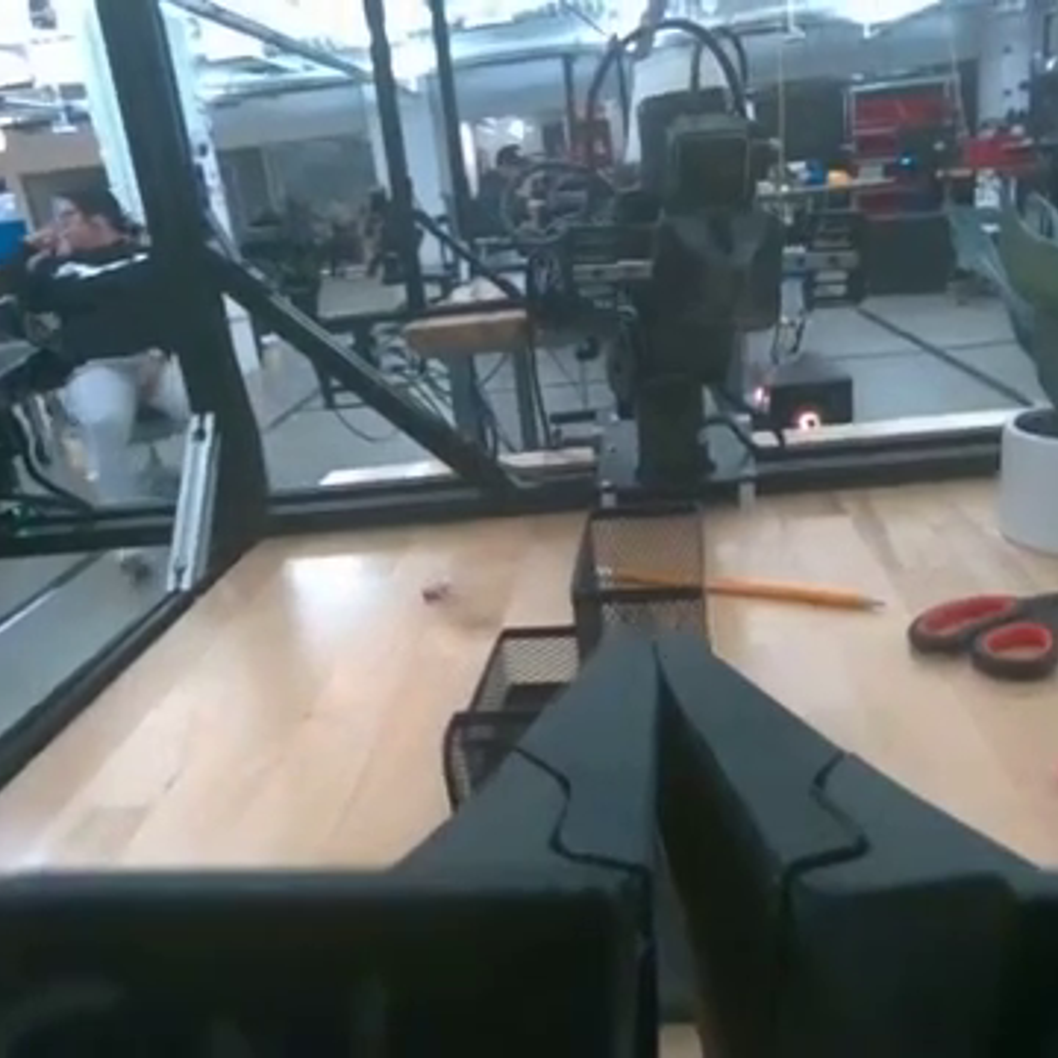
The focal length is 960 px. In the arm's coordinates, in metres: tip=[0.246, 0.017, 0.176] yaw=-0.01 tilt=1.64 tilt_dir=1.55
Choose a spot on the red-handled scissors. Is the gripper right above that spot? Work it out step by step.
Red-handled scissors: pixel (1012, 630)
Spot straight below the gripper: below the image
Gap right in the image ~ 0.202 m
Gap up in the image ~ 0.352 m
Image right, in the arm's axes = (cos(yaw), sin(yaw)) = (cos(-0.01), sin(-0.01)) = (1.000, -0.010)
Image up, in the arm's axes = (-sin(yaw), cos(yaw)) = (0.010, 1.000)
Move = gap right * image right + gap up * image up = 0.202 * (1.000, -0.010) + 0.352 * (0.010, 1.000) = (0.206, 0.350) m
Target = tip + move = (0.246, 0.017) + (0.206, 0.350) = (0.452, 0.367) m
Distance to move = sqrt(0.206**2 + 0.350**2) = 0.406 m
Lined up (within 0.02 m)? 0.406 >= 0.02, so no
